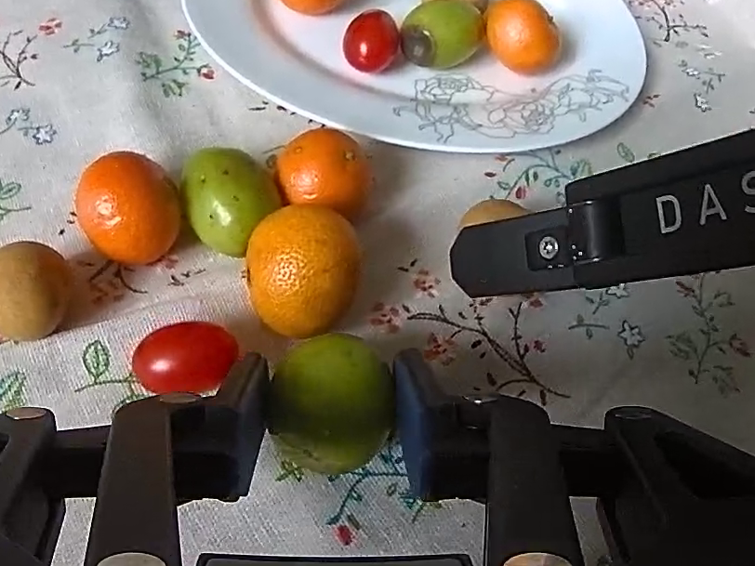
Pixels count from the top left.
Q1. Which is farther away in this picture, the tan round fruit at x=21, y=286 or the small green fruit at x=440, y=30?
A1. small green fruit

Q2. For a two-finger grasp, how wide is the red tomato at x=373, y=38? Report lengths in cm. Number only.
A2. 2.1

